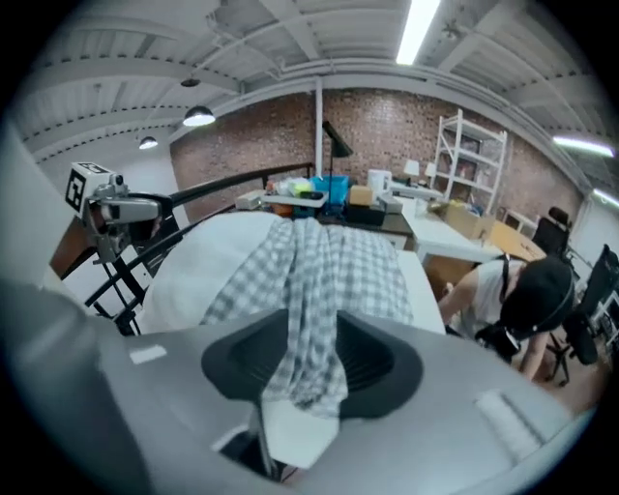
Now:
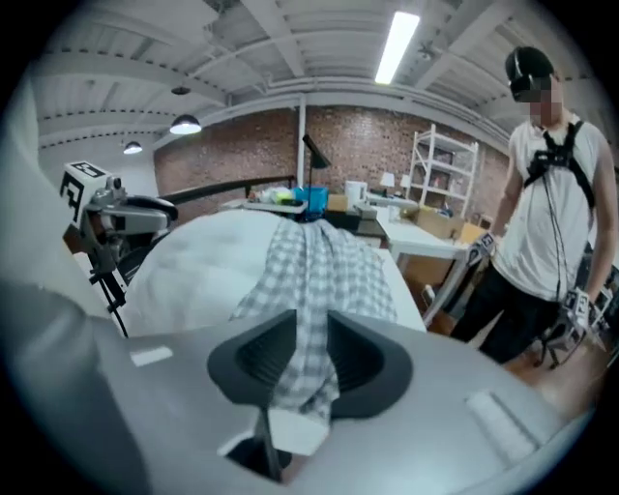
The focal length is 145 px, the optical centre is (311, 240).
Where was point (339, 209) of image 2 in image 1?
[363, 203]
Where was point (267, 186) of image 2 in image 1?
[285, 175]
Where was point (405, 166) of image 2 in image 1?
[430, 153]
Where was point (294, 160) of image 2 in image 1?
[312, 147]
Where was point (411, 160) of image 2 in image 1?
[436, 147]
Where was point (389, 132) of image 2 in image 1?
[412, 116]
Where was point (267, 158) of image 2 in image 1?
[284, 145]
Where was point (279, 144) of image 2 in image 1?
[295, 130]
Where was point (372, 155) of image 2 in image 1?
[395, 140]
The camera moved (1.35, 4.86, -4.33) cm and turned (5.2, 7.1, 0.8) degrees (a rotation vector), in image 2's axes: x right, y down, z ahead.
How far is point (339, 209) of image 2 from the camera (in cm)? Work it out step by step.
Same point in image 1: (363, 203)
Lens distortion: small
With the camera's turn undone = (363, 203) rotated by (-5.2, -7.1, -0.8) degrees = (342, 217)
Parallax in y = 217 − 209 = 8 px, too small to triangulate
Depth by eye ≈ 81.8 cm
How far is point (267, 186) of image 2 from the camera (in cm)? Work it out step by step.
Same point in image 1: (285, 175)
Lens distortion: small
With the camera's turn undone = (285, 175) rotated by (-5.2, -7.1, -0.8) degrees = (266, 189)
Parallax in y = 189 − 186 = 3 px, too small to triangulate
Depth by eye ≈ 307.5 cm
